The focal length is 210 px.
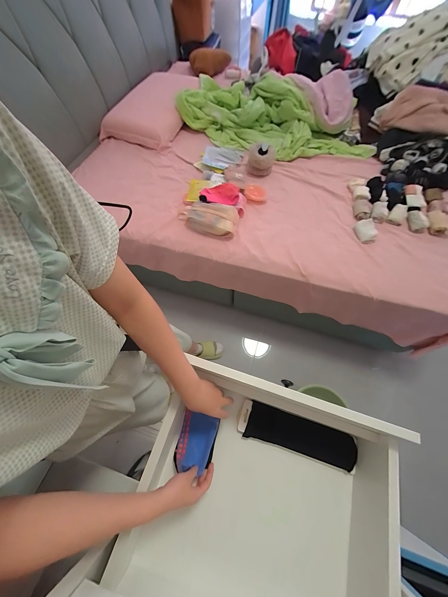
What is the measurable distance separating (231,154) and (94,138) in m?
0.816

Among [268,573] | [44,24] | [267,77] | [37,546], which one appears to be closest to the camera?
[37,546]

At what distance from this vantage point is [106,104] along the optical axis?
132.0 cm

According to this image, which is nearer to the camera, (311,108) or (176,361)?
(176,361)

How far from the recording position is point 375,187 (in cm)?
106.5

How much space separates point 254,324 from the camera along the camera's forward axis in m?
1.418

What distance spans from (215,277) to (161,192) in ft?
1.743

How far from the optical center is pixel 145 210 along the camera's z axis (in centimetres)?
107.3

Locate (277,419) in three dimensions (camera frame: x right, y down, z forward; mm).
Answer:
(132, 300, 534)

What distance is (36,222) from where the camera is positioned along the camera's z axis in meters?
0.189

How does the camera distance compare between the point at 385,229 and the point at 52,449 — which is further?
the point at 385,229

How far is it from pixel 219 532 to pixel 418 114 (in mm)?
1790

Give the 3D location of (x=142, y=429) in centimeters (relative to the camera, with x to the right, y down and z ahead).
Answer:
(-42.3, 68.1, 111.2)

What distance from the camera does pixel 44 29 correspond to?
0.979 meters

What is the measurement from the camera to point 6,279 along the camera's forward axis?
0.587 ft

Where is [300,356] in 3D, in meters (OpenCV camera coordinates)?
(0.501, 0.382, 1.406)

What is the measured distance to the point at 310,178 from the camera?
1163 millimetres

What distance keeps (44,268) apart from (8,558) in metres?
0.317

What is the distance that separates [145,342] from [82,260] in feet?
0.562

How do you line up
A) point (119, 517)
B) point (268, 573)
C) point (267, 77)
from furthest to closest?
1. point (267, 77)
2. point (268, 573)
3. point (119, 517)

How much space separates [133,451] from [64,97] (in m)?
1.800

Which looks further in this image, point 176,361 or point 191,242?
point 191,242

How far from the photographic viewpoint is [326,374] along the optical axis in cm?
130.6
